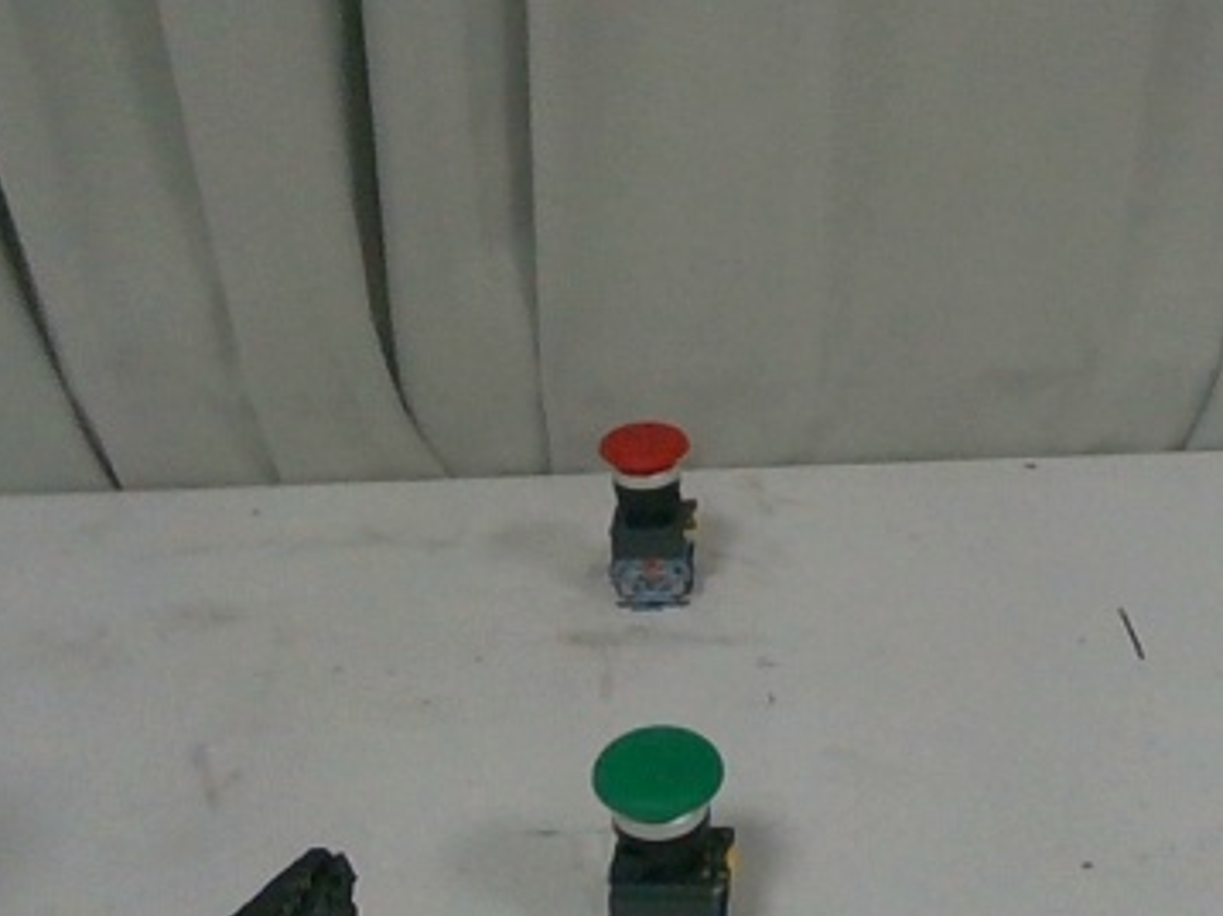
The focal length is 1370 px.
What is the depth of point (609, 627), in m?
0.602
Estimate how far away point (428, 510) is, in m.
0.695
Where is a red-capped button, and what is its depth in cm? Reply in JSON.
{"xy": [643, 449], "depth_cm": 58.4}
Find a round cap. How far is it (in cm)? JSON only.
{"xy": [657, 774], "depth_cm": 39.9}
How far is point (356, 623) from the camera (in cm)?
61.0
